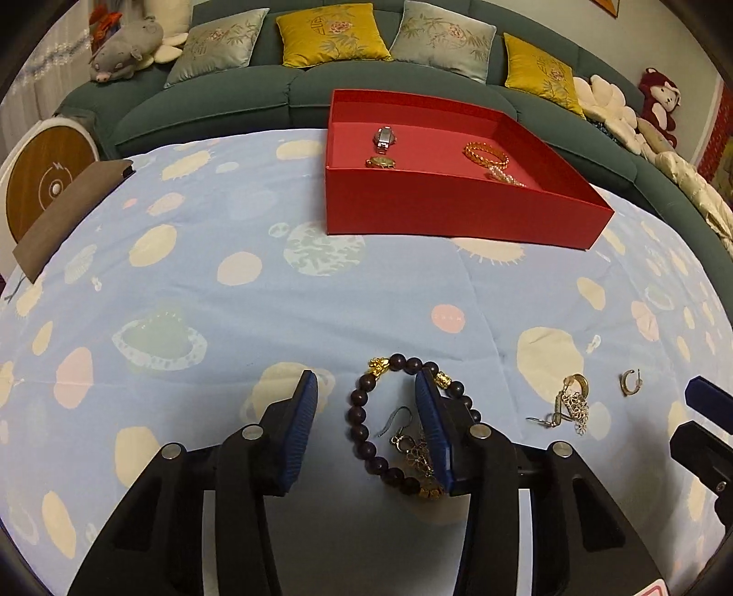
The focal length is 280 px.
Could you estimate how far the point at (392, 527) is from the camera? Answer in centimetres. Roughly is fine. I'd estimate 9 centimetres.
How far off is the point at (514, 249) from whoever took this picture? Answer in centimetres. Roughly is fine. Estimated at 19 centimetres.
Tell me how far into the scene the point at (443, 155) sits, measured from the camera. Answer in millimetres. About 274 millimetres.
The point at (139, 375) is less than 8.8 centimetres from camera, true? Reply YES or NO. NO
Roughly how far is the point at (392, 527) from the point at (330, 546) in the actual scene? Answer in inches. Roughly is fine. ~1 inch
